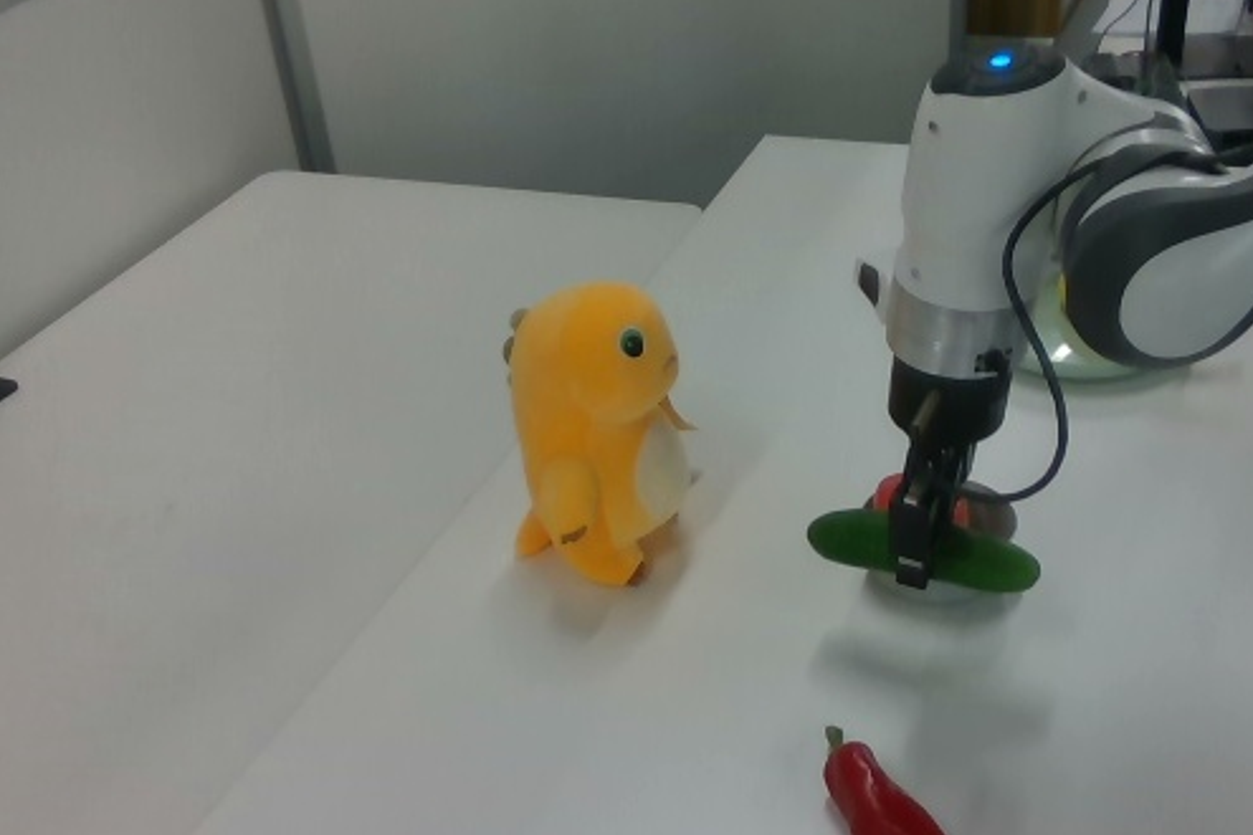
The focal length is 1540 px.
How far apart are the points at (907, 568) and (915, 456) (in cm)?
9.3
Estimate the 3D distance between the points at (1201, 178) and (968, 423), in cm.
21.2
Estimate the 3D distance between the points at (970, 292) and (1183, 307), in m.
0.135
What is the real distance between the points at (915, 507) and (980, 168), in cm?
22.1
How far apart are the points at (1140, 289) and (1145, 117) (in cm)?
12.5
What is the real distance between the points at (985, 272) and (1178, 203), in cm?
12.5
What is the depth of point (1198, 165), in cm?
81.7
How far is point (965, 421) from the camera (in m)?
0.948
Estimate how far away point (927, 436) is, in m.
0.960
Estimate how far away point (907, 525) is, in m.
0.979
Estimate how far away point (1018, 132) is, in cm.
82.2
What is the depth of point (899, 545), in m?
1.002
